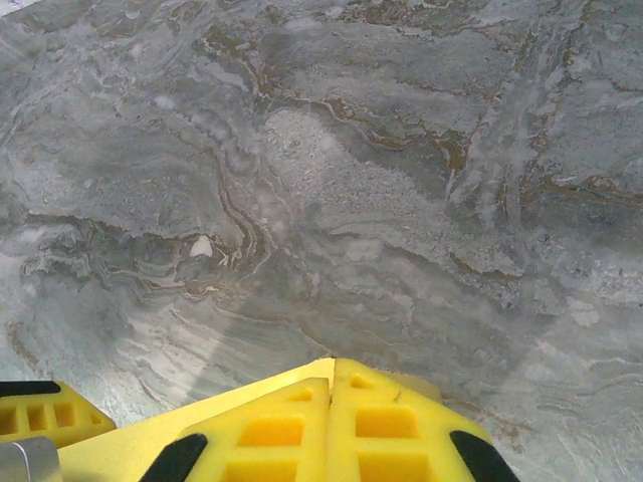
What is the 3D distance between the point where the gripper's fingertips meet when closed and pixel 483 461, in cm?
4.4

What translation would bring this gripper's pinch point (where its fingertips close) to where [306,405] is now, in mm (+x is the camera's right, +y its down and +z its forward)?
(-4, -5, -20)

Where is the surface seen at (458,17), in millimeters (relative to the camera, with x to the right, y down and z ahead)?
(101, -167, 290)

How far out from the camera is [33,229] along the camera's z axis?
40.8 cm

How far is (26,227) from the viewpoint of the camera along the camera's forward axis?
414mm

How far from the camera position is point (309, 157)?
0.984 ft

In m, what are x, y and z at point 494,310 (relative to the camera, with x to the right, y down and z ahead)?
(0.095, 0.038, 0.215)

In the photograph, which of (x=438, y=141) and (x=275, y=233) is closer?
(x=438, y=141)

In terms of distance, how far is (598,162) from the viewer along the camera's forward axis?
220 millimetres

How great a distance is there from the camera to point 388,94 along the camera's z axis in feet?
0.955

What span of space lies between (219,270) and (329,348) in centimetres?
10.7

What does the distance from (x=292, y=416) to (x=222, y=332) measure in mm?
219

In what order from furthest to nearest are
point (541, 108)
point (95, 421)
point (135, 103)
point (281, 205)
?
1. point (135, 103)
2. point (281, 205)
3. point (541, 108)
4. point (95, 421)

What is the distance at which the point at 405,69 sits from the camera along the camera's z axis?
29.3cm

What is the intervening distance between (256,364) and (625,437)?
0.653 feet

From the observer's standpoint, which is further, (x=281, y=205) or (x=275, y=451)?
(x=281, y=205)

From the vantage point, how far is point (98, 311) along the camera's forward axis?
0.331 m

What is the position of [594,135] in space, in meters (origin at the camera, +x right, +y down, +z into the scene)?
(0.158, -0.062, 0.225)

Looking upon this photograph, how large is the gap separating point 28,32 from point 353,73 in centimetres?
56.5

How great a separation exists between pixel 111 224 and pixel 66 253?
0.188ft

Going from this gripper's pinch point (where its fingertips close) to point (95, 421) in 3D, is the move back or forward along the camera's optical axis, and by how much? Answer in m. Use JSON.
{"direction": "forward", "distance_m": 0.083}

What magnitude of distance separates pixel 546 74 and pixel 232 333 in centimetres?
26.9

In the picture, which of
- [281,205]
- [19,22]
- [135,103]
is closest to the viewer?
[281,205]

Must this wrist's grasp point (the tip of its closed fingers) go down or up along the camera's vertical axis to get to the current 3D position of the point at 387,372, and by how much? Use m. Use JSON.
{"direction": "down", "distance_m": 0.038}

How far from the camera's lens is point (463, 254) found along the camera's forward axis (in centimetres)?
23.1

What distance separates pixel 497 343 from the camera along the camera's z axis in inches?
8.22
